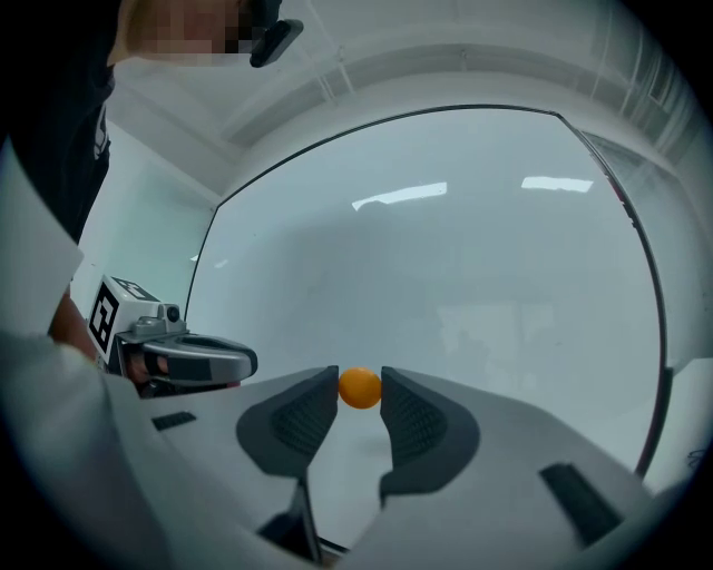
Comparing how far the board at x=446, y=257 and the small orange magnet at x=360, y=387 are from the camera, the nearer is the small orange magnet.
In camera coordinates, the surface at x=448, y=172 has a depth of 22 centimeters.
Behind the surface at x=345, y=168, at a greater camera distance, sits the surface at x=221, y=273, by 10 centimeters.
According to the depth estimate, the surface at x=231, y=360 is 11 centimeters from the camera.
